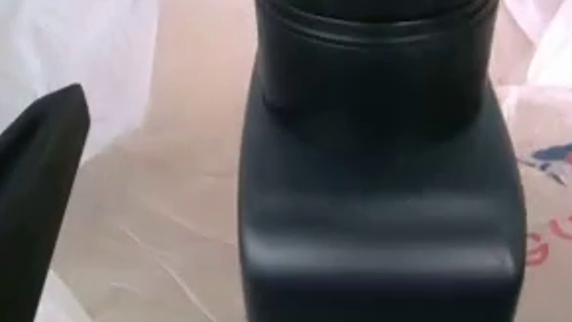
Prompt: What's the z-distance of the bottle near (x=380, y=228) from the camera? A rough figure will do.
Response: The bottle near (x=380, y=228) lies at roughly 8 cm from the camera.

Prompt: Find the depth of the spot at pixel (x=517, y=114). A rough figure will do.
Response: Judging by eye, the spot at pixel (x=517, y=114) is 25 cm from the camera.

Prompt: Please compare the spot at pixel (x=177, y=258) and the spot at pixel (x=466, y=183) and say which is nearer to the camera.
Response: Weighing the spot at pixel (x=177, y=258) against the spot at pixel (x=466, y=183) for camera distance, the nearer is the spot at pixel (x=466, y=183).

